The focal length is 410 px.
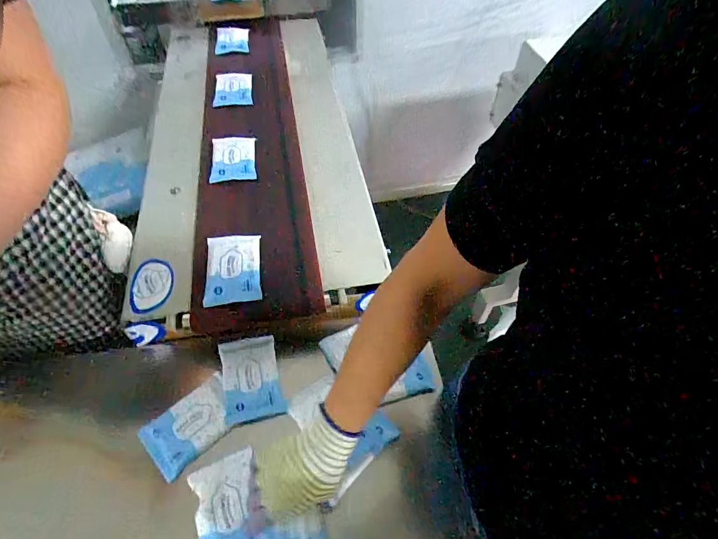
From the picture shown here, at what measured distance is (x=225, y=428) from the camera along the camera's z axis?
0.597 m

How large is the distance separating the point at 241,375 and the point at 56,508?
452mm

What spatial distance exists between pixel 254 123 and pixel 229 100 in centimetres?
8.7

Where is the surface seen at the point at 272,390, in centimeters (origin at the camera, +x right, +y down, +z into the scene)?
(-13.2, 18.5, 62.3)

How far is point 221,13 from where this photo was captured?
1220 mm

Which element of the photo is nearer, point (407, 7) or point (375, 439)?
point (407, 7)

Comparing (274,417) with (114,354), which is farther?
(114,354)

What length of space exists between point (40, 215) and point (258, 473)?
0.484 m

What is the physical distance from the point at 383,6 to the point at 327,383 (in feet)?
1.616

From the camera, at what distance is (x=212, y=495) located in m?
0.537

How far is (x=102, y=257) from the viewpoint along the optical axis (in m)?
0.685

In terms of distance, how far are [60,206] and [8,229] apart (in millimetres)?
74

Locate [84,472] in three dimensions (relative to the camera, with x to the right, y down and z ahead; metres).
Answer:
(-0.510, 0.377, 0.755)

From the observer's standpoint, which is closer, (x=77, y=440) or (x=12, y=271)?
(x=12, y=271)

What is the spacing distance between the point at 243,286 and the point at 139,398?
38.3 centimetres

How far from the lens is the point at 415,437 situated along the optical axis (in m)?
0.590

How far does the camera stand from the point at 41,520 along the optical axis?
0.708 m

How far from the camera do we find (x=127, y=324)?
25.05 inches

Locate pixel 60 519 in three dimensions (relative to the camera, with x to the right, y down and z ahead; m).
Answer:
(-0.531, 0.444, 0.723)

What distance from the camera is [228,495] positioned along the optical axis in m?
0.534

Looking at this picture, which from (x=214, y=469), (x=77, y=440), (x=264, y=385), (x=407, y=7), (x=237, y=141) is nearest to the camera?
(x=407, y=7)

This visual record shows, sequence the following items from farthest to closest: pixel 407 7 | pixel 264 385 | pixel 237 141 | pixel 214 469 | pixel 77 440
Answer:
pixel 237 141, pixel 77 440, pixel 264 385, pixel 214 469, pixel 407 7

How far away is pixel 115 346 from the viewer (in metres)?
0.752
